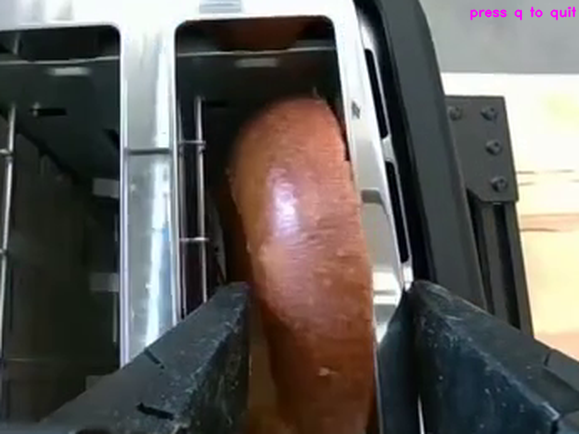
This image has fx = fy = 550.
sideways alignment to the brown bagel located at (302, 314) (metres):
left by 0.008
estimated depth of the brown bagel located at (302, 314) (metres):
0.101
